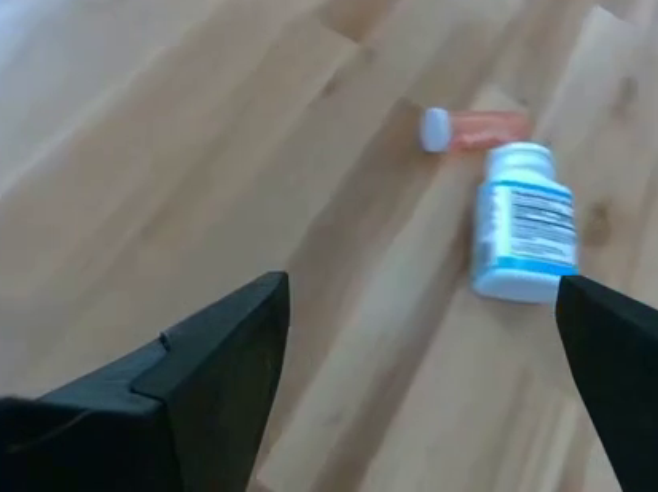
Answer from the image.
Need to know how long the white bottle is before moving on. Report lengths in cm. Reply in plain English.
I make the white bottle about 8.9 cm.
distance the white bottle at (523, 244) and the cap at (435, 124)
Report lengths in cm. Reply in plain English.
approx 9.3 cm
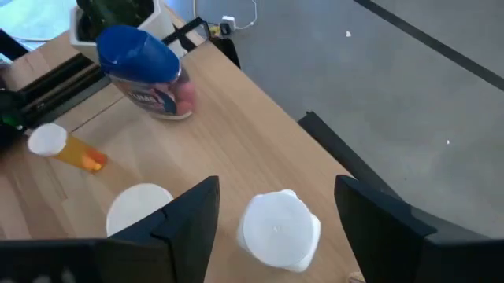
distance the blue-capped bottle at (140, 64) and the white cap at (48, 137)
Report lengths in cm. Reply in plain English.
approx 9.6 cm
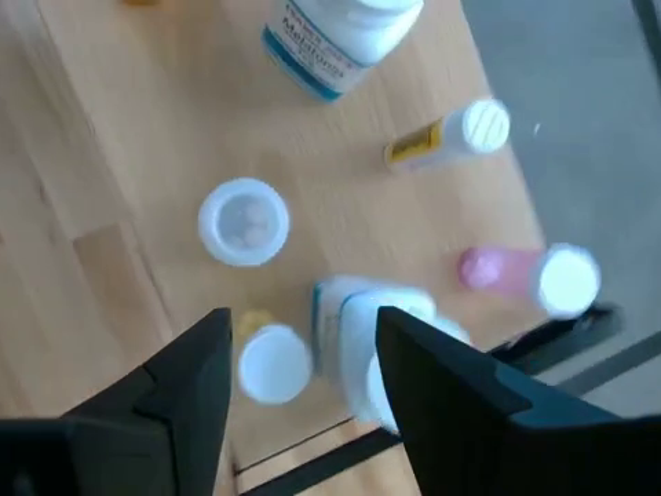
distance the white cap at (243, 212) and the white bottle at (329, 36)
Report lengths in cm. Reply in plain English.
approx 7.4 cm
